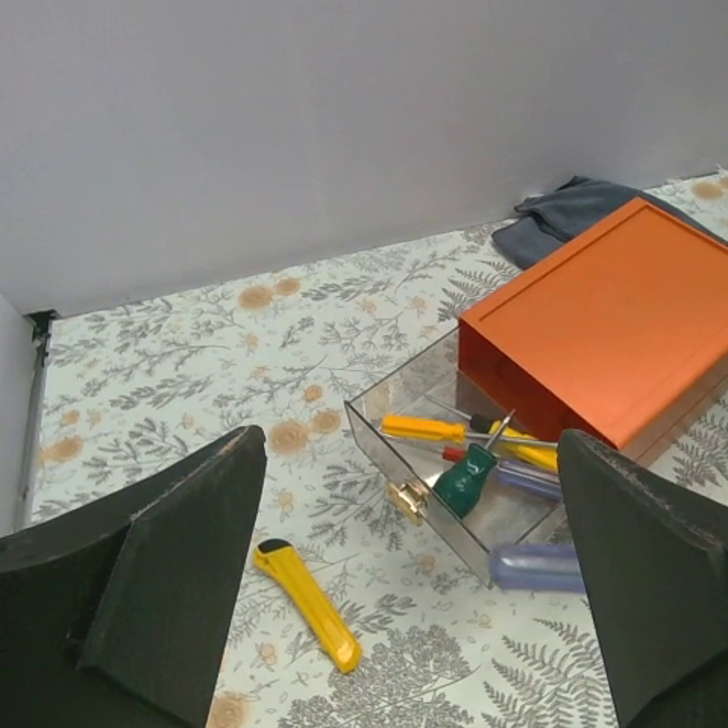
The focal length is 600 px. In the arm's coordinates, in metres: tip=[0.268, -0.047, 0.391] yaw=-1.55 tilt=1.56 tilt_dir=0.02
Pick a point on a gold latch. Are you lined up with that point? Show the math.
Gold latch: pixel (408, 496)
Where the gripper would land, going straight down: (422, 709)
Error right in the picture ≈ -0.009 m
Error up in the picture ≈ 0.117 m
Picture right, in the arm's axes = (cos(yaw), sin(yaw)) = (cos(-1.55), sin(-1.55)) = (0.021, -1.000)
Picture up, in the arm's axes = (-sin(yaw), cos(yaw)) = (1.000, 0.021)
Move = error right × picture right + error up × picture up = -0.009 × (0.021, -1.000) + 0.117 × (1.000, 0.021) = (0.117, 0.011) m
Goal = tip + move = (0.268, -0.047) + (0.117, 0.011) = (0.385, -0.036) m
Length of the move = √(0.117² + 0.011²) = 0.118 m
Lined up (within 0.02 m)? 0.118 ≥ 0.02, so no
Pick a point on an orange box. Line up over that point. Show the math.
Orange box: pixel (628, 329)
Where the gripper would land, going straight down: (422, 709)
Error right in the picture ≈ 0.163 m
Error up in the picture ≈ 0.238 m
Picture right, in the arm's axes = (cos(yaw), sin(yaw)) = (cos(-1.55), sin(-1.55)) = (0.021, -1.000)
Picture up, in the arm's axes = (-sin(yaw), cos(yaw)) = (1.000, 0.021)
Move = error right × picture right + error up × picture up = 0.163 × (0.021, -1.000) + 0.238 × (1.000, 0.021) = (0.241, -0.158) m
Goal = tip + move = (0.268, -0.047) + (0.241, -0.158) = (0.509, -0.205) m
Length of the move = √(0.241² + (-0.158)²) = 0.288 m
Lined up to begin with (within 0.02 m)? 0.288 ≥ 0.02, so no
